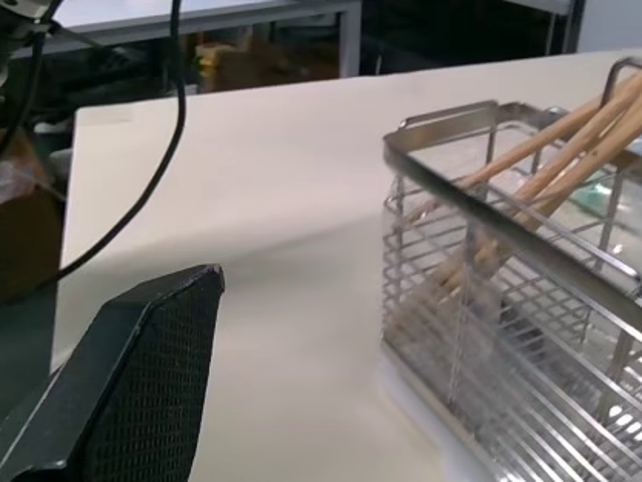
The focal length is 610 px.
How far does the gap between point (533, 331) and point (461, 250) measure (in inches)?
1.88

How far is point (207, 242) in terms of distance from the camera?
0.459 meters

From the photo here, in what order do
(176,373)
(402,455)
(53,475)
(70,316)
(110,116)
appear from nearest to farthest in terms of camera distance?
(53,475) < (176,373) < (402,455) < (70,316) < (110,116)

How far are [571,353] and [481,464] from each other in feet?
0.290

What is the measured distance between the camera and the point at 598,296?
16.9 centimetres

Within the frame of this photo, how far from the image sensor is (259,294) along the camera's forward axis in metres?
0.407

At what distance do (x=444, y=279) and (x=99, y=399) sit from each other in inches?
8.68

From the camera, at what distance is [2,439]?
59mm

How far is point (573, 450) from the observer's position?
0.214m

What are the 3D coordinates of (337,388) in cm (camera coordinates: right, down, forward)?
(1.0, 8.2, 33.6)

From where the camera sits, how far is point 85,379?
0.064 meters

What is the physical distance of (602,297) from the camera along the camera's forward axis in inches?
6.57

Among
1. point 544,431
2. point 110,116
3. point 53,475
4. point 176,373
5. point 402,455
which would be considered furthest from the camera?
point 110,116

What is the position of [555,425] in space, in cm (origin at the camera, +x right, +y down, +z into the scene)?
(8.9, 7.0, 22.6)

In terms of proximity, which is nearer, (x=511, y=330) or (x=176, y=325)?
(x=176, y=325)

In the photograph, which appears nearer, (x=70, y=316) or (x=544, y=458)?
(x=544, y=458)

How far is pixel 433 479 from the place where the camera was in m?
0.284

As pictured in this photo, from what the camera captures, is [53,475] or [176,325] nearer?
[53,475]

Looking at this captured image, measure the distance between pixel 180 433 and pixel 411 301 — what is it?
22.2cm

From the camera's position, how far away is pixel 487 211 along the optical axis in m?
0.208

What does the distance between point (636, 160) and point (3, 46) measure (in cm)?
30.9

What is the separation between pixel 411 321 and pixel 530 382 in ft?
0.250

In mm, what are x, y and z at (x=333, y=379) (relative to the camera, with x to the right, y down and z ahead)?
(7, 78, 342)
